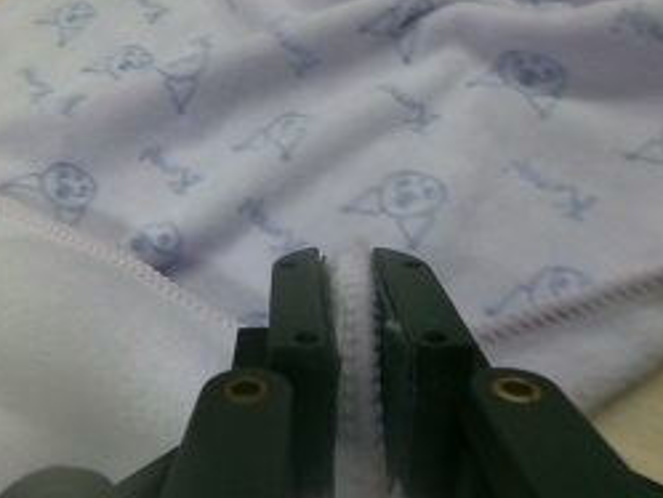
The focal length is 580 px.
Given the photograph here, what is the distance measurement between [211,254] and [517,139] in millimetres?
96

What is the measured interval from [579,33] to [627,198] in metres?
0.06

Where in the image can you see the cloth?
[352,331]

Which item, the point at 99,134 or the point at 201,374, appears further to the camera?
the point at 99,134

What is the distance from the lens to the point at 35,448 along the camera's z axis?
131 mm

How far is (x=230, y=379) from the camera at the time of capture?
0.230ft

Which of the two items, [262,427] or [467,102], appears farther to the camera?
[467,102]

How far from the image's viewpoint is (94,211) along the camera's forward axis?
0.19 m

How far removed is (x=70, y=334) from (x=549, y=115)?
0.478 feet

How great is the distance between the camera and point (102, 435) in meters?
0.13

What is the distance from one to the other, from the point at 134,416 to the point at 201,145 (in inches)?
3.98

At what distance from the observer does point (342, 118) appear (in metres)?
0.19

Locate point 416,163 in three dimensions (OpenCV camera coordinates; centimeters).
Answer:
(2.5, -2.5, 17.6)

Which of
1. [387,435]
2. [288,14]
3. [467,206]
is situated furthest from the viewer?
[288,14]

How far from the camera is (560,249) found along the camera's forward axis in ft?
0.47

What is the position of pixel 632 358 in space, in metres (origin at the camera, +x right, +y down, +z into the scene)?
(0.059, 0.021, 0.116)

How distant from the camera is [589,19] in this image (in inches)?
6.94

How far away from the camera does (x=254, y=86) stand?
0.20 meters
